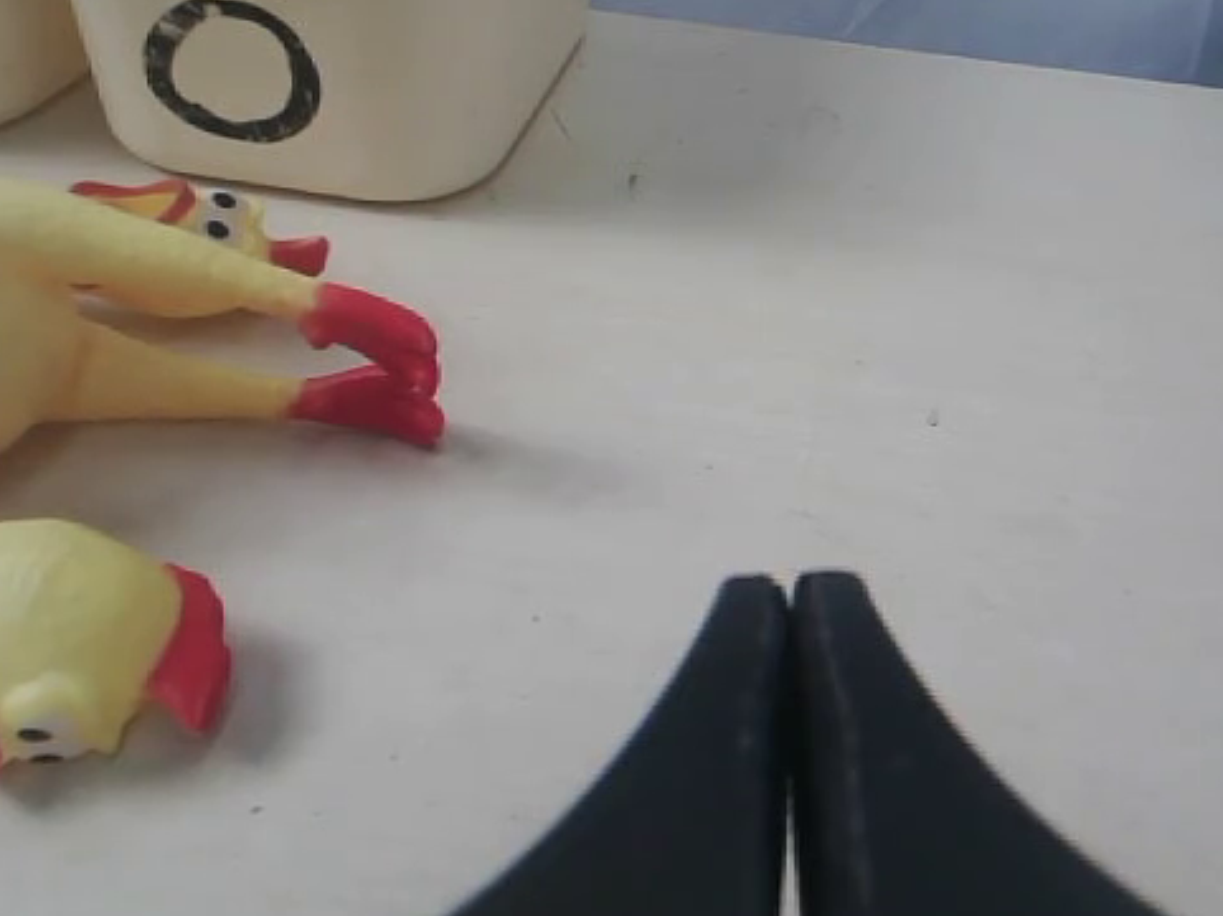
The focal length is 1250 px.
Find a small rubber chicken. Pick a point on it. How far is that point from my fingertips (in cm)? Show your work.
Where the fingertips would meet: at (784, 662), depth: about 12.0 cm
Small rubber chicken: at (97, 630), depth: about 27.7 cm
Ahead = object depth - fingertip depth = 27.7 - 12.0 = 15.7 cm
Right of the fingertips: about -15.1 cm
Down from the fingertips: about 3.4 cm
Distance = sqrt(ahead^2 + right^2 + down^2) = sqrt(15.7^2 + (-15.1)^2 + 3.4^2) = 22.0 cm
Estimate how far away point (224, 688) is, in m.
0.306
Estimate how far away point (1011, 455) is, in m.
0.408
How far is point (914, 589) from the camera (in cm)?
35.5
